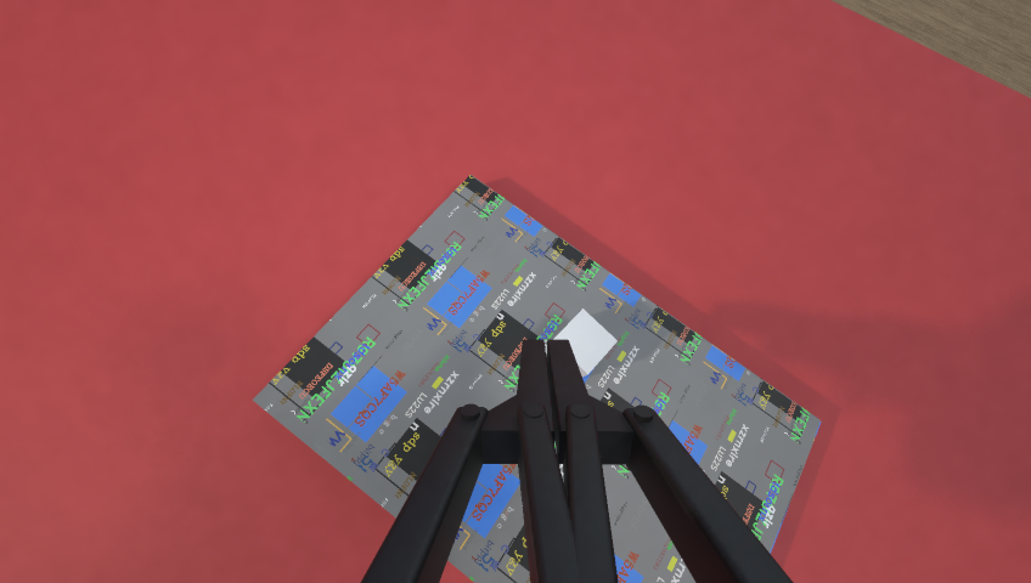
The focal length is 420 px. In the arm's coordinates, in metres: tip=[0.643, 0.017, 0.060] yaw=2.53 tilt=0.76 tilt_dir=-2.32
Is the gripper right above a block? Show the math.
Block: at (586, 340)
Where the gripper would land if lowered vertically: (523, 374)
Offset right in the picture ≈ 0.022 m
Offset up in the picture ≈ 0.012 m
Picture right, in the arm's axes = (cos(yaw), sin(yaw)) = (cos(2.53), sin(2.53)) = (-0.819, 0.574)
Picture up, in the arm's axes = (-sin(yaw), cos(yaw)) = (-0.574, -0.819)
Move = offset right × picture right + offset up × picture up = 0.022 × (-0.819, 0.574) + 0.012 × (-0.574, -0.819) = (-0.025, 0.003) m
Target = tip + move = (0.643, 0.017) + (-0.025, 0.003) = (0.618, 0.020) m
Length of the move = √((-0.025)² + 0.003²) = 0.025 m
Lined up (within 0.02 m)? 0.025 ≥ 0.02, so no
